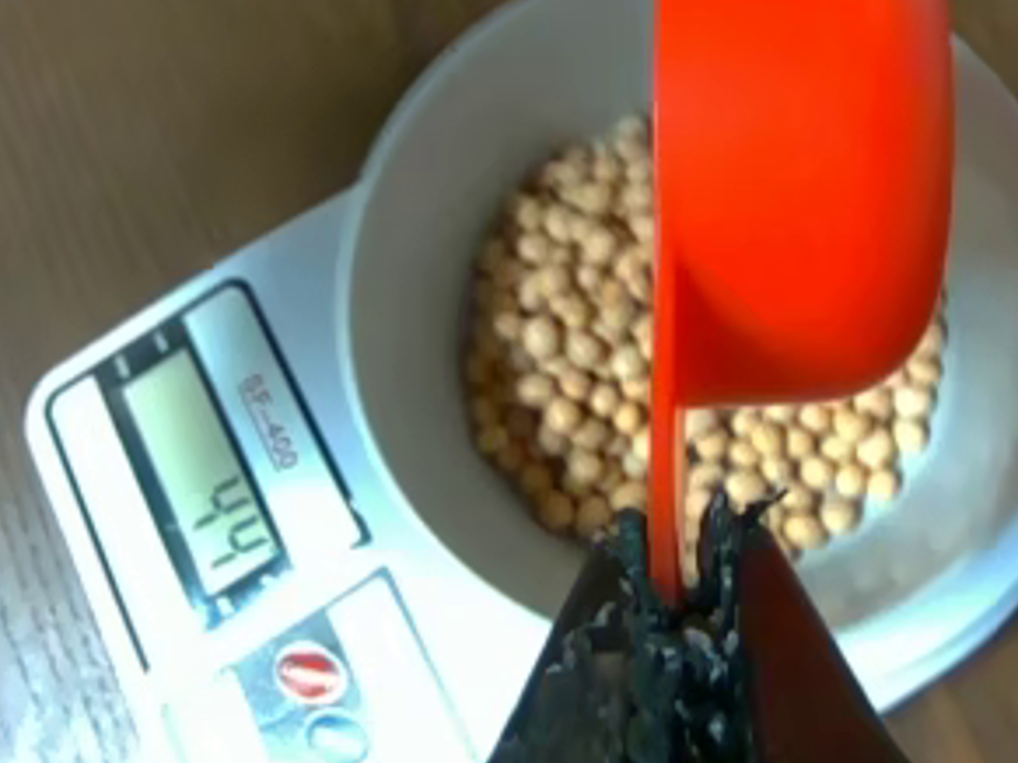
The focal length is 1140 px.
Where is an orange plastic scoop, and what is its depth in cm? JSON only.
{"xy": [806, 110], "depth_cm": 9.9}
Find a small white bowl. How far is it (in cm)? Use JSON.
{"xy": [540, 75], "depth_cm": 21.4}
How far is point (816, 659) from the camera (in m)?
0.07
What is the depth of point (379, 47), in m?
0.30
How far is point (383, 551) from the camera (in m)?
0.23
